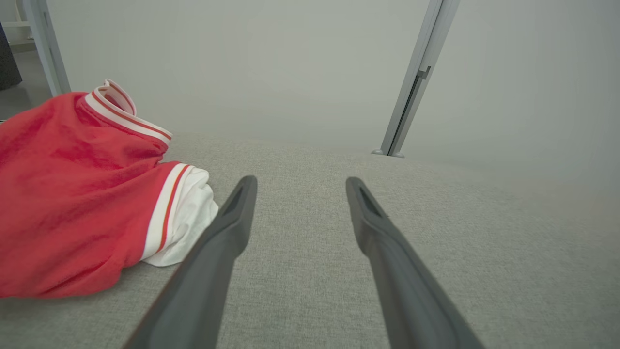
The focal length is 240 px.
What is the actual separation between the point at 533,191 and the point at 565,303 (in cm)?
25.6

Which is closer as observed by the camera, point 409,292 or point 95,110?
point 409,292

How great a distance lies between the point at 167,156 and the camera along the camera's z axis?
341 millimetres

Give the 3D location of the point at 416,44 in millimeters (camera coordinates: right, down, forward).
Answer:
(275, -315, 594)

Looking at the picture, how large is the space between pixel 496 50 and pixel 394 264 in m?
0.768

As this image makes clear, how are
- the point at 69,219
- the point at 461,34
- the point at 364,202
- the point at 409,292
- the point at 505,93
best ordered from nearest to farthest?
the point at 409,292 → the point at 364,202 → the point at 69,219 → the point at 461,34 → the point at 505,93

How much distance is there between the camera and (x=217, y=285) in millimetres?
66

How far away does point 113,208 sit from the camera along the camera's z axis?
189 millimetres

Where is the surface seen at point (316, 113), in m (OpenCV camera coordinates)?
(0.023, -0.162, 0.700)

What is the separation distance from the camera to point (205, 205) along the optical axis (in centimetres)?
22.8

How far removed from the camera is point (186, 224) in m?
0.200

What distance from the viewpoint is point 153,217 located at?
204 mm

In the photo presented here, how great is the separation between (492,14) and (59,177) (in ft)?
2.733

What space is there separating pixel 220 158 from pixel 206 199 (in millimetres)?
135

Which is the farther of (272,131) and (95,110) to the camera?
(272,131)

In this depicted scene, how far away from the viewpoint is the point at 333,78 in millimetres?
647

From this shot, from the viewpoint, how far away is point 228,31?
596mm

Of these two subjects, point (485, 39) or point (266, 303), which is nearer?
point (266, 303)

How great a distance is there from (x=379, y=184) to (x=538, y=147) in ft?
2.391

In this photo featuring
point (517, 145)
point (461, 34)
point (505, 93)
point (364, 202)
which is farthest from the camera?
point (517, 145)

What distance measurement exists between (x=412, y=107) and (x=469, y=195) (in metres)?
0.402

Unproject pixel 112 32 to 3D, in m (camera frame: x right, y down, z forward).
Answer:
(-0.521, -0.360, 0.603)

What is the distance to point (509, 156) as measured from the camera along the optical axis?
0.739m
